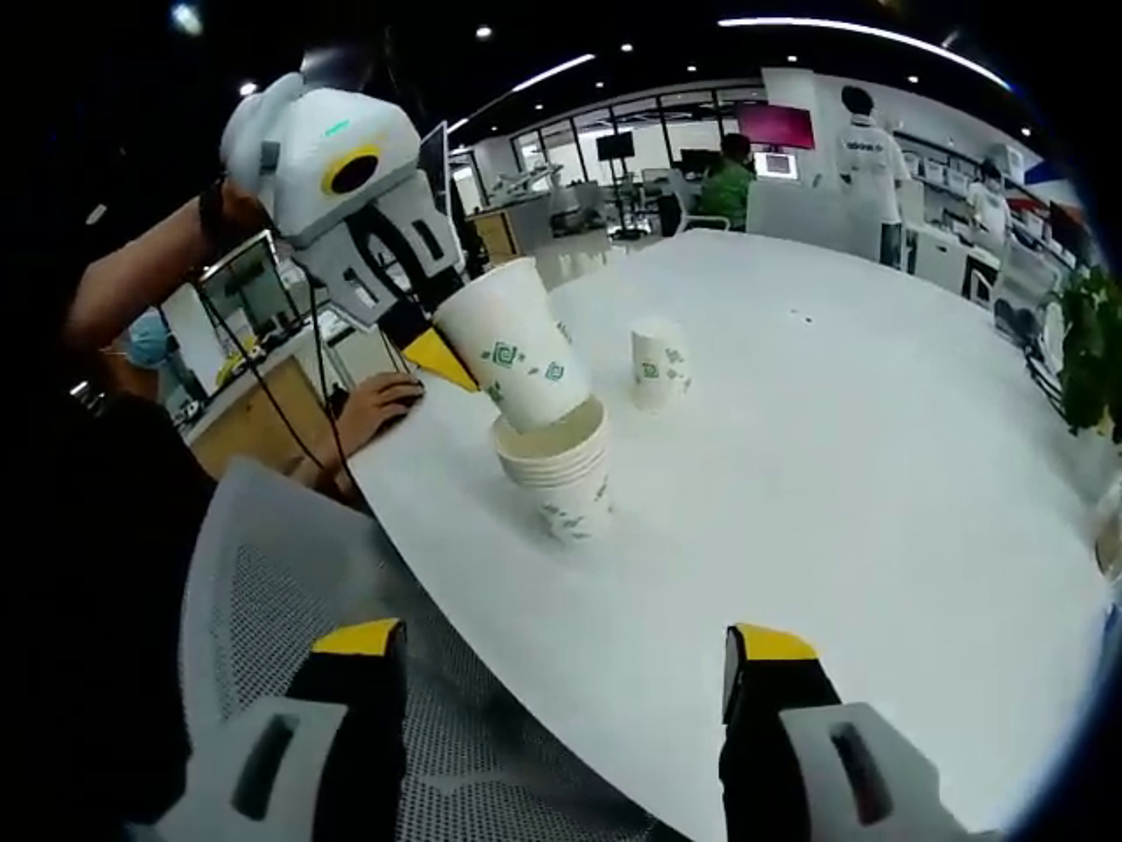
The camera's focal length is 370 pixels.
how long the cup located at 660,360 is?
0.092 m.
